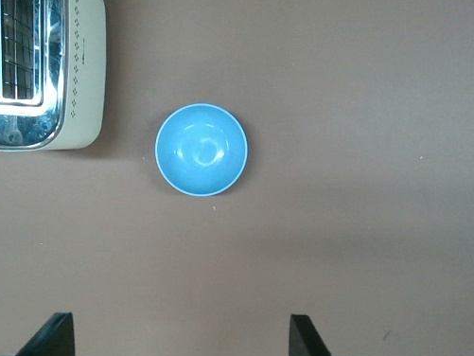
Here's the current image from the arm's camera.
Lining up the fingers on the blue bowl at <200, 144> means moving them 0 centimeters right and 11 centimeters up.
